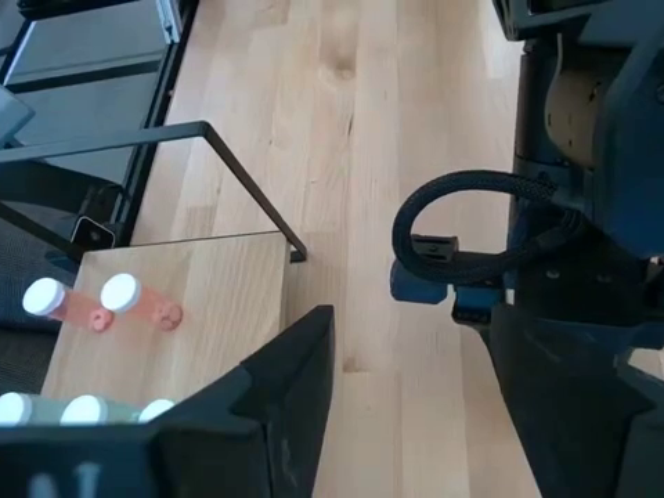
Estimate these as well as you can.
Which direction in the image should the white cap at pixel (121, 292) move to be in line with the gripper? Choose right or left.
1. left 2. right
2
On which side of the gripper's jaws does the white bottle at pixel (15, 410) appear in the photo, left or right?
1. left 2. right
1
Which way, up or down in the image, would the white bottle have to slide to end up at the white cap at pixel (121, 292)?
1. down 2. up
2
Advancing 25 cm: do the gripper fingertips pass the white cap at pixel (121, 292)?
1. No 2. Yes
2
